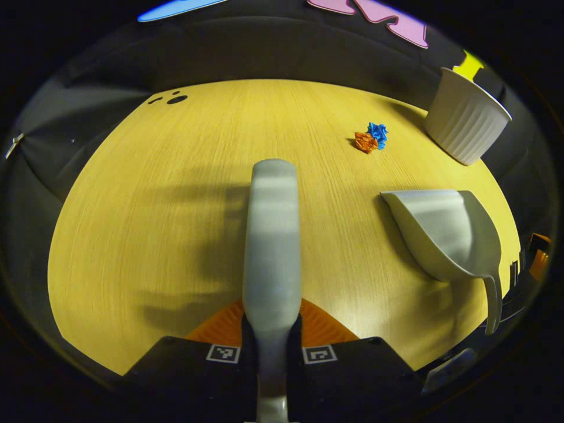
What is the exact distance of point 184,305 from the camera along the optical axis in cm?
13.2

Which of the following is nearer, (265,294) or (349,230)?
(265,294)

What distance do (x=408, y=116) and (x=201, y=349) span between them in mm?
658

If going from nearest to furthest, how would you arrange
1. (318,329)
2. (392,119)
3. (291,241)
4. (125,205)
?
(318,329) < (291,241) < (125,205) < (392,119)

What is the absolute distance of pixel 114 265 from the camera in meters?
0.136

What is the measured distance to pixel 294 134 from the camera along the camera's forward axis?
0.265 m

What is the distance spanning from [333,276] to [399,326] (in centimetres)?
10.9

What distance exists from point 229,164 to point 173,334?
22.2cm

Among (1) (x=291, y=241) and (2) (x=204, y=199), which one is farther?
(2) (x=204, y=199)

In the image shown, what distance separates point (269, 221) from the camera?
12.9 cm

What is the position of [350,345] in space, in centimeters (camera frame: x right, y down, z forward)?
(3.5, 7.4, 6.5)

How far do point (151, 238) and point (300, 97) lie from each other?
42.1cm

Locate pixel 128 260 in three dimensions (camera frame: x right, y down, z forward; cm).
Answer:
(-16.0, 5.9, 14.3)

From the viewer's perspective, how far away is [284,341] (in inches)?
3.59

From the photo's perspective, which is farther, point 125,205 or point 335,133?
point 335,133

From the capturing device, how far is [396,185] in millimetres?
229

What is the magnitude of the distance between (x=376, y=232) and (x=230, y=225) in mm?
156

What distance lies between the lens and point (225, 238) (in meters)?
0.170

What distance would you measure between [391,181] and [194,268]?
10.69 inches

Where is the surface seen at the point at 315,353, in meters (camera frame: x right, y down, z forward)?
(0.017, 0.074, 0.062)

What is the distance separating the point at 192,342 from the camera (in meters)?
0.065

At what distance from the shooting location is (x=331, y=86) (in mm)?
425

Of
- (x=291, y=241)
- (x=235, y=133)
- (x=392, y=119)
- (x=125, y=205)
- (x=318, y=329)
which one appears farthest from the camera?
(x=392, y=119)
